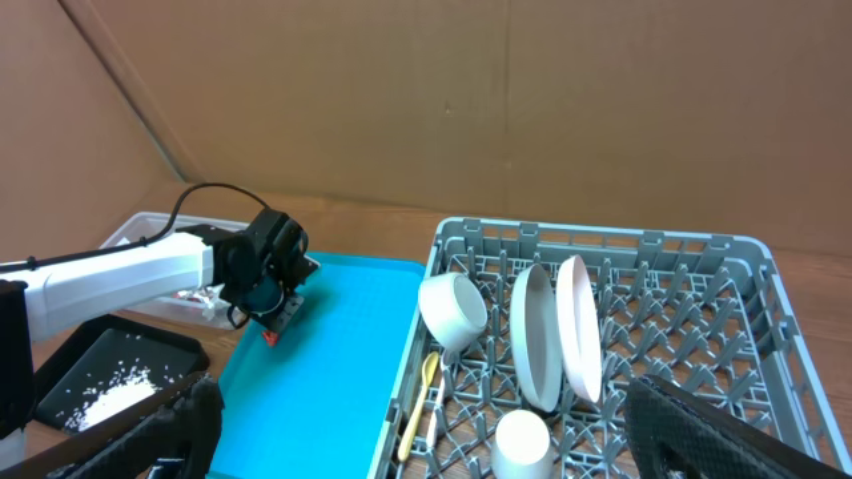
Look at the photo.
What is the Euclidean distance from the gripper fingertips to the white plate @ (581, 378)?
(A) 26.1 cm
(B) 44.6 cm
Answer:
B
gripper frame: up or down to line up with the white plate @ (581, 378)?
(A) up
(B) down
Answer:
B
